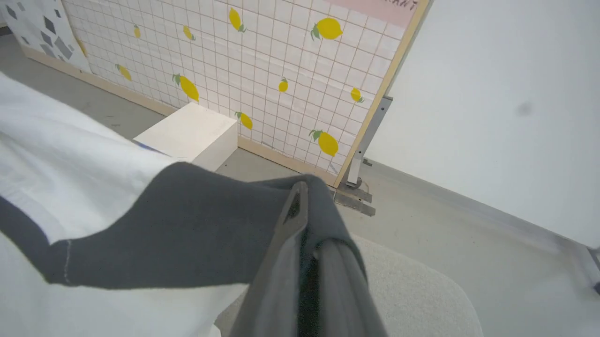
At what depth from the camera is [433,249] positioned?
0.812 m

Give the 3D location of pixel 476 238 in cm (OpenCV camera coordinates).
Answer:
(69.7, 27.6, 88.7)

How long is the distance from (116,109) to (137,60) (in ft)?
0.908

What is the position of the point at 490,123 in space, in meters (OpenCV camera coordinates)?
(0.618, -0.143, 0.732)

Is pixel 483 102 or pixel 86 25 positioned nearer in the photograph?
pixel 483 102

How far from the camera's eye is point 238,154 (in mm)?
956

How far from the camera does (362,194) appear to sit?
0.932m

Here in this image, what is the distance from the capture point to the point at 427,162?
0.895 metres

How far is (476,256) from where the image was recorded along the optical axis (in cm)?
82.8

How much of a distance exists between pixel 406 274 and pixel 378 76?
476 mm

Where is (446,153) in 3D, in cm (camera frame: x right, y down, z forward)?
(54.3, -5.1, 84.7)

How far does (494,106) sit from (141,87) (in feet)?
4.282

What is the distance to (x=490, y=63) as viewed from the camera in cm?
63.5

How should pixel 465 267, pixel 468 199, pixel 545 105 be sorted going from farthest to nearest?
pixel 468 199, pixel 465 267, pixel 545 105

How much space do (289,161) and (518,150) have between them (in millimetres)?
792

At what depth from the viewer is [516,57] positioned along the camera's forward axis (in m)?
0.604

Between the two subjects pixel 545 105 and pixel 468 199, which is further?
pixel 468 199

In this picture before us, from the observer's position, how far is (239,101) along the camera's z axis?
82.8 centimetres

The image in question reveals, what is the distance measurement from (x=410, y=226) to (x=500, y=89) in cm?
52.8

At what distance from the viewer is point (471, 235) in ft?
2.925

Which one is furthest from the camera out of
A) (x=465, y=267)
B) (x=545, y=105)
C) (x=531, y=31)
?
(x=465, y=267)

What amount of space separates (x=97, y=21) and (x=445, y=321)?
52.49 inches
